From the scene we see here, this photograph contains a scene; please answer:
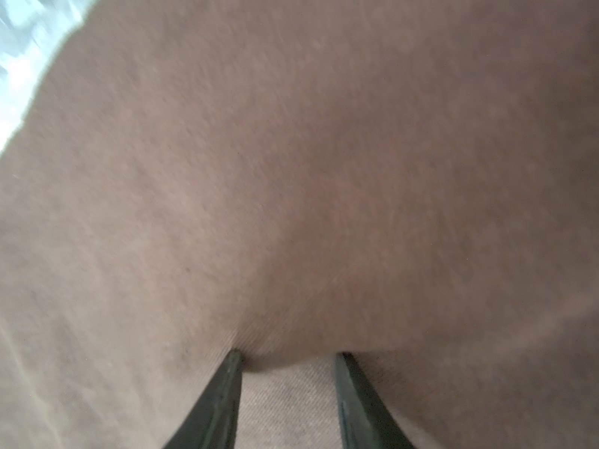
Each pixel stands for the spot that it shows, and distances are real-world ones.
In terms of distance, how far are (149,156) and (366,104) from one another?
0.090m

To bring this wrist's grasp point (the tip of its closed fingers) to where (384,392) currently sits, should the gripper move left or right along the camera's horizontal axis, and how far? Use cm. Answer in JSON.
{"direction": "right", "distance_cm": 3.5}

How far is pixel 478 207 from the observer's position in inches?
3.03

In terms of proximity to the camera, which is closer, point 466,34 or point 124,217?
point 466,34

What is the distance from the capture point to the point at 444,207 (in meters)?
0.080

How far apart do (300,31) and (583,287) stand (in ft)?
0.357

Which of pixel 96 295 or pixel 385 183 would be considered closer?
pixel 385 183

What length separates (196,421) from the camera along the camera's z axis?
6.2cm

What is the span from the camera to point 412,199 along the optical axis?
0.082 m

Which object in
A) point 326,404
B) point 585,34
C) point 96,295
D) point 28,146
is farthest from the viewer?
point 28,146

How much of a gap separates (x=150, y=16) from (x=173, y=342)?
0.434ft

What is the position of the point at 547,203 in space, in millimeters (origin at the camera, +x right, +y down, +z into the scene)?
(67, -5, 72)

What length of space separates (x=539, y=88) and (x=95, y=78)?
0.573 ft

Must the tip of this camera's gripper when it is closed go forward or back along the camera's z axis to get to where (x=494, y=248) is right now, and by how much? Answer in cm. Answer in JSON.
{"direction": "back", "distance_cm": 1.8}

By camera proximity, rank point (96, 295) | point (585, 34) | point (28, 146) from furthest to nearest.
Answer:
1. point (28, 146)
2. point (96, 295)
3. point (585, 34)

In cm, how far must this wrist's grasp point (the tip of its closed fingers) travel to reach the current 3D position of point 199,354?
3.9

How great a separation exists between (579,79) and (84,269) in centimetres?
19.5

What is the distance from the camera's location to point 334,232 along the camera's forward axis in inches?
3.55

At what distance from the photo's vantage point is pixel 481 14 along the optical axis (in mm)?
70

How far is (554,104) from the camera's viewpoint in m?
0.069

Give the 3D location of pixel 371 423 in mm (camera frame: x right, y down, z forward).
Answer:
(17, 45, 63)

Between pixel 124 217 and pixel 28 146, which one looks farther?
pixel 28 146

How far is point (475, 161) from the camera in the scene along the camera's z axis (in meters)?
0.075

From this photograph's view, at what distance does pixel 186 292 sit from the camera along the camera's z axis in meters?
0.105

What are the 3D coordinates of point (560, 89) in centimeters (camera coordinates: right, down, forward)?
(6.7, -3.3, 6.8)

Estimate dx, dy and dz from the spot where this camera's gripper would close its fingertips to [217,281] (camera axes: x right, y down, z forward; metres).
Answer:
(-0.028, -0.027, 0.006)

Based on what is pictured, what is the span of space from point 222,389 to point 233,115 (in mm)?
87
